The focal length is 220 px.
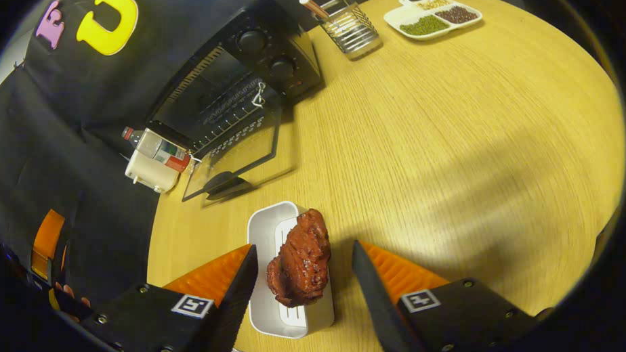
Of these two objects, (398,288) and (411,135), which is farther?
(411,135)

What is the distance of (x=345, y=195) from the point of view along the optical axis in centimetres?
21.6

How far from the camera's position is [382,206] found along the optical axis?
187mm

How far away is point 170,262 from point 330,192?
1.442 feet

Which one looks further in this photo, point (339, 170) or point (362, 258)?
point (339, 170)

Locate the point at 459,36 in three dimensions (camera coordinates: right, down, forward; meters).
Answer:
(0.211, -0.209, 0.191)

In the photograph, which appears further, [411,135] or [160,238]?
[160,238]

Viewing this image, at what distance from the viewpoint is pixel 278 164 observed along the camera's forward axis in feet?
1.000

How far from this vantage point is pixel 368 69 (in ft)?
0.914

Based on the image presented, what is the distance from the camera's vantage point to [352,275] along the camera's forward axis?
172 mm

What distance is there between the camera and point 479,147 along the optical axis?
0.147 m

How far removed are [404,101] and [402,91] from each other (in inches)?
0.76

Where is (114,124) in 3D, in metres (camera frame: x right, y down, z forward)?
(-0.904, -0.243, 0.666)

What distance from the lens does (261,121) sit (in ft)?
1.051

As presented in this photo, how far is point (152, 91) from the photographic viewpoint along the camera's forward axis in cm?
62.5

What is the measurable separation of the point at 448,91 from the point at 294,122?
0.742 feet

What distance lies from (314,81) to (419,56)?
16.5 cm
